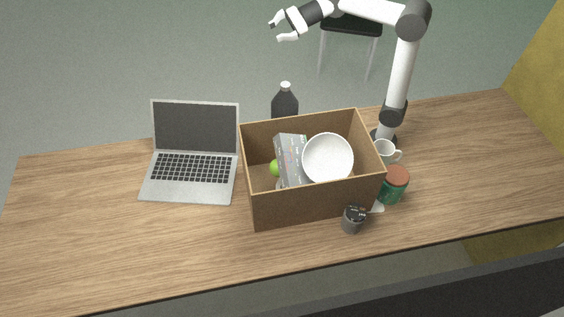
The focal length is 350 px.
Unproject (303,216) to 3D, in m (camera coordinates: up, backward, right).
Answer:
(-0.177, -1.066, 0.064)

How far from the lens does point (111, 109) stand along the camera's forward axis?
8.484ft

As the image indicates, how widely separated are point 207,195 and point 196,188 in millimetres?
49

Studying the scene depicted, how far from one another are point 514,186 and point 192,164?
1117 millimetres

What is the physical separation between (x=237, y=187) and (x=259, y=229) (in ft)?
0.61

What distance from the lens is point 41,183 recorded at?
118.4 cm

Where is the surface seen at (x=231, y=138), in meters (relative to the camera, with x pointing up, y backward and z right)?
(0.070, -1.234, -0.178)

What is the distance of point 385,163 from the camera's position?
3.894 ft

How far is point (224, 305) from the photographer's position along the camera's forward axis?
1758 mm

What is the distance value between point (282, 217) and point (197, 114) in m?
0.47

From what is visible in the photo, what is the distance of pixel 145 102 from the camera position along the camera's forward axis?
2.64 metres

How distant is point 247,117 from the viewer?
2557 millimetres

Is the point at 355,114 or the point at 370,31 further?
the point at 370,31

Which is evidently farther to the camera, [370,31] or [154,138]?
[370,31]

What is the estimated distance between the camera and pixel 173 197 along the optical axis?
1144mm

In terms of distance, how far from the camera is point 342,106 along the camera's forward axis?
8.664ft

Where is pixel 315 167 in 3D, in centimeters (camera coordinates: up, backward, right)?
(-2.7, -105.5, 9.9)

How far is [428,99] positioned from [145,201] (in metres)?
1.18

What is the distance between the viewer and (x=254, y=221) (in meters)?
1.02

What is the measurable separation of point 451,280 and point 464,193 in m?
0.63

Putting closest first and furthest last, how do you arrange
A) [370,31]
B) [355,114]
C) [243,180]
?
[355,114], [243,180], [370,31]

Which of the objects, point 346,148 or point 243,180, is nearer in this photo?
point 346,148

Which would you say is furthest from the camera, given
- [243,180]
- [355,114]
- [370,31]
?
[370,31]
